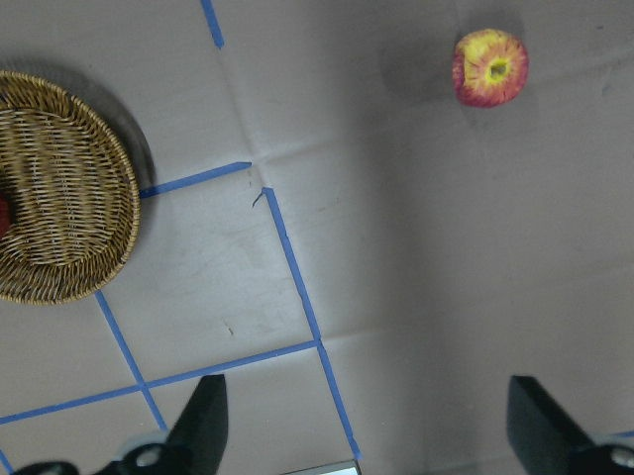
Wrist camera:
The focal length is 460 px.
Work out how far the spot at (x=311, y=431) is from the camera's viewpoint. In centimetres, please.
approx. 63.4 cm

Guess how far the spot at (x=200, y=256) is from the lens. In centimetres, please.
approx. 54.8 cm

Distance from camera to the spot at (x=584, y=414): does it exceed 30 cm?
yes

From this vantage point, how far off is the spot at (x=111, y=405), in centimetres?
approx. 62.0 cm

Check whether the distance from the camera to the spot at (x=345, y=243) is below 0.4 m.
no

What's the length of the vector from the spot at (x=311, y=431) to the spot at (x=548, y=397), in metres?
approx. 0.566 m

